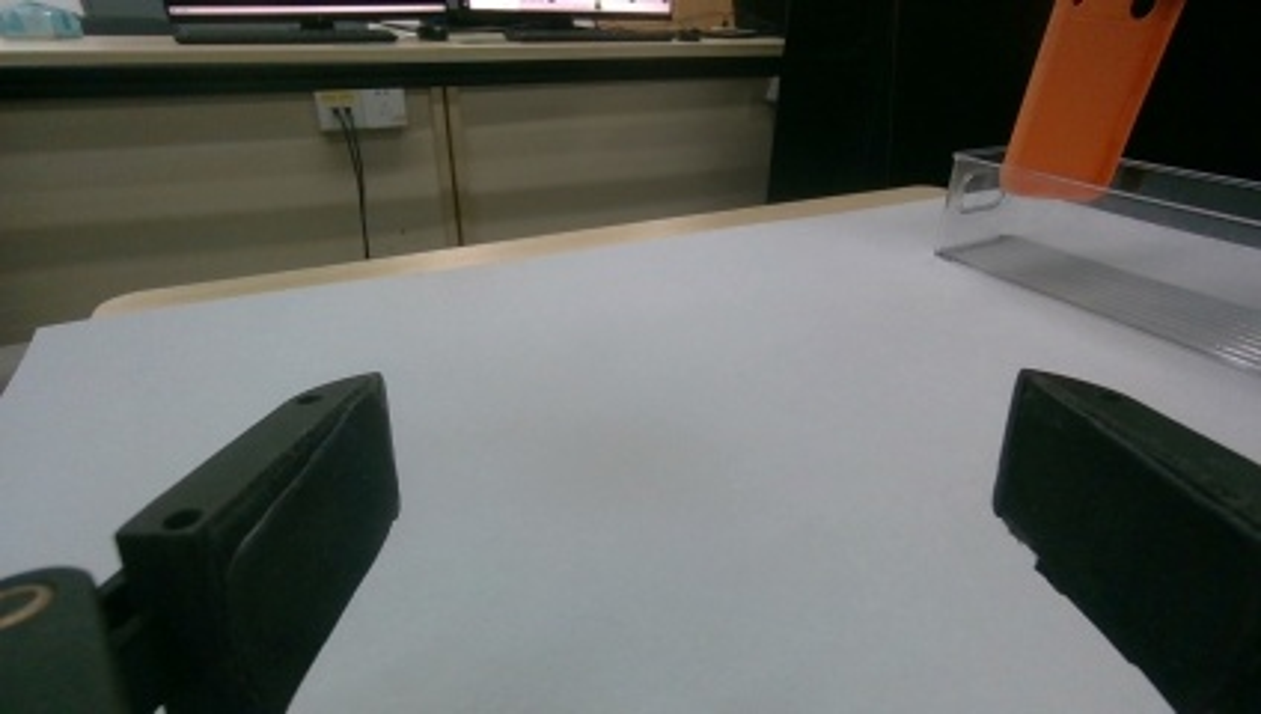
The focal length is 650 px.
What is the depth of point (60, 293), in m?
1.183
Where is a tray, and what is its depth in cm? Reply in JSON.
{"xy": [1110, 248], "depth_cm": 37.4}
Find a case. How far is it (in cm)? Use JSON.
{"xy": [1087, 93], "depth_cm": 40.4}
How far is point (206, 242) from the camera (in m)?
1.265
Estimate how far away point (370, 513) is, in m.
0.084
